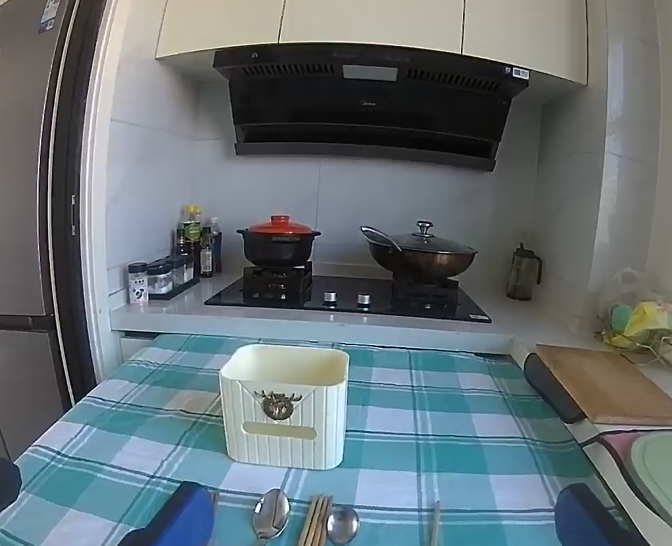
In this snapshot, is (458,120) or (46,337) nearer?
(46,337)

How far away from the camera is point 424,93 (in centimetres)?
120.4

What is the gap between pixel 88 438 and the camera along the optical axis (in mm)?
526

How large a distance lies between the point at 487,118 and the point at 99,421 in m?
1.302

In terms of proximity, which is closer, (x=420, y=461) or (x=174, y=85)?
(x=420, y=461)

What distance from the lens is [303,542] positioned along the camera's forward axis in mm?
365

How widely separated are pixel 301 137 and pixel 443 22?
593 mm

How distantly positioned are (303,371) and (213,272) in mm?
955

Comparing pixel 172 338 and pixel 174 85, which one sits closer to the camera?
pixel 172 338

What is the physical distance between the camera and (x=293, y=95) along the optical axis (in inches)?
48.94

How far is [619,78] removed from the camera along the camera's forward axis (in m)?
0.855

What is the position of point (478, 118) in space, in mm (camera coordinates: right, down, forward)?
(436, -514, 1221)

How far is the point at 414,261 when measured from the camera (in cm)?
108.9

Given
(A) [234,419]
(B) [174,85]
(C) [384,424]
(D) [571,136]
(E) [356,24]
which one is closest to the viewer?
(A) [234,419]

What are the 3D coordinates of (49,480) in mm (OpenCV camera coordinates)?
(-403, 249, 414)

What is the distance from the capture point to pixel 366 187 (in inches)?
57.31

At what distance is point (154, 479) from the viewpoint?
0.453 m

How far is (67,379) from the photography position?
37.65 inches

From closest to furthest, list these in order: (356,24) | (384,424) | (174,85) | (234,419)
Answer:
(234,419) < (384,424) < (356,24) < (174,85)

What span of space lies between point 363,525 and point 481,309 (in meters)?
0.828

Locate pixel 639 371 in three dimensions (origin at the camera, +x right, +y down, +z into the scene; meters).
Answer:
(0.618, 0.173, 0.667)

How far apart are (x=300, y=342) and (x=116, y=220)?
1.971ft

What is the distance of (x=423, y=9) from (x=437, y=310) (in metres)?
0.867
